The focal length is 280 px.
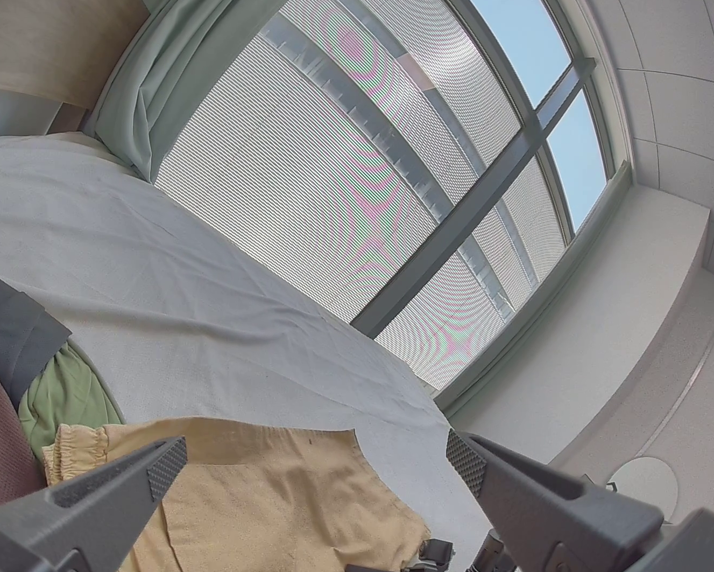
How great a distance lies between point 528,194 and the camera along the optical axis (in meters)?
1.71

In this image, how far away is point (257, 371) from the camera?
45.8 cm

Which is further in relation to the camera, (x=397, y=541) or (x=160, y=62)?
(x=160, y=62)

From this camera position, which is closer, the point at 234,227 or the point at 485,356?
the point at 234,227

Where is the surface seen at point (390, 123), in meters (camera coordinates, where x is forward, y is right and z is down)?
(1.209, 0.173, -0.752)

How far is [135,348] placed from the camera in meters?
0.27

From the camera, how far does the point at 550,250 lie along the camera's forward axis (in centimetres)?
202.2

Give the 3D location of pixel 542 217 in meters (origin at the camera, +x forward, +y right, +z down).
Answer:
(1.848, 1.358, -0.499)

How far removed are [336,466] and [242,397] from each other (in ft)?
0.60

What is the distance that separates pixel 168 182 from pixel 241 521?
3.684 ft

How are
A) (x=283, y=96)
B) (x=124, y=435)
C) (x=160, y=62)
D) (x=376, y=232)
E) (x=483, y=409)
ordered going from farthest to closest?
1. (x=483, y=409)
2. (x=376, y=232)
3. (x=283, y=96)
4. (x=160, y=62)
5. (x=124, y=435)

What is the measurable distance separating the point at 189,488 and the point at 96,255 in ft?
1.28

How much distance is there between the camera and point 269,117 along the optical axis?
969 millimetres

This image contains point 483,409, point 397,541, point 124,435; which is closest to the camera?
point 124,435

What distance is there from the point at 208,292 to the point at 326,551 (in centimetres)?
51.6

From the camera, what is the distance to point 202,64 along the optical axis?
67.7 cm

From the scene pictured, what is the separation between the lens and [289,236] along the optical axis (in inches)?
48.39

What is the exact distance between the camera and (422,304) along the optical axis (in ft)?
5.42

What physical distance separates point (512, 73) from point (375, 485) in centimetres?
197.8

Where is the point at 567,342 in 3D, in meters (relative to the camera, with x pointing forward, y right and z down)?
(1.778, 1.537, 0.381)

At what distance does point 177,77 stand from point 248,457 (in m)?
1.06

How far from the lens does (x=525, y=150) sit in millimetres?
1450

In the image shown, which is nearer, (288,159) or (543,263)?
(288,159)
